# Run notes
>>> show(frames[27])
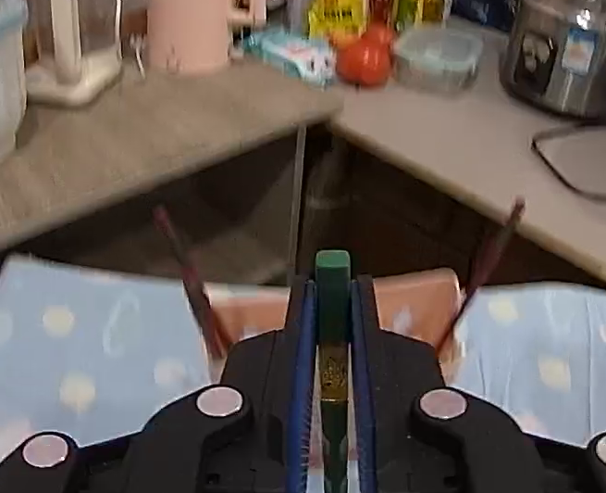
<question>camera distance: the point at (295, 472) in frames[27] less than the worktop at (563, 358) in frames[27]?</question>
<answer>yes</answer>
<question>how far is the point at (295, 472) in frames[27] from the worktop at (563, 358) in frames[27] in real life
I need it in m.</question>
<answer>0.527 m</answer>
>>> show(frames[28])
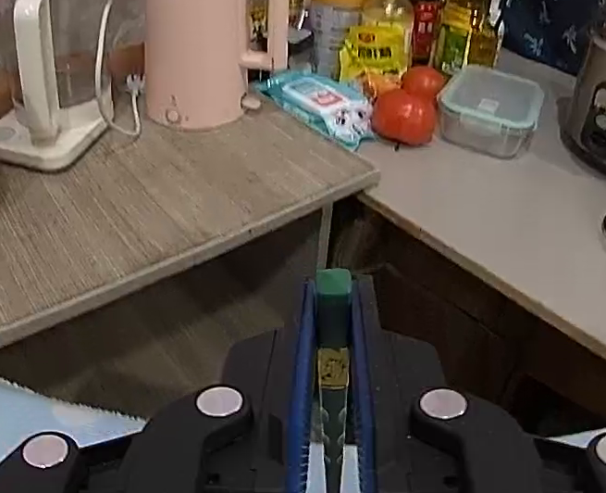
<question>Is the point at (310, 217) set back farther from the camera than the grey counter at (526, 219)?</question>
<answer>yes</answer>
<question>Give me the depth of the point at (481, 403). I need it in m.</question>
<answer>0.082 m</answer>
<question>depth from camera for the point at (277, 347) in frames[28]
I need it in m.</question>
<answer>0.100 m</answer>
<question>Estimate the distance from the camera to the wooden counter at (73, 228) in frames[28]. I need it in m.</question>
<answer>0.561 m</answer>
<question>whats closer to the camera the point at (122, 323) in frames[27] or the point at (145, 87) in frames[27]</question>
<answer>the point at (122, 323) in frames[27]</answer>
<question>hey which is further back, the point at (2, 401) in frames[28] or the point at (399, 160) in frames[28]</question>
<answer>the point at (399, 160) in frames[28]</answer>
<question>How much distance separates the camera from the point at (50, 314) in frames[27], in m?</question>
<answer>0.534 m</answer>
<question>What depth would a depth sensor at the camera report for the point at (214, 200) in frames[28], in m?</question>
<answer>0.620 m</answer>
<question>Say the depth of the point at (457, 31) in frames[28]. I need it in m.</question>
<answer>0.894 m</answer>
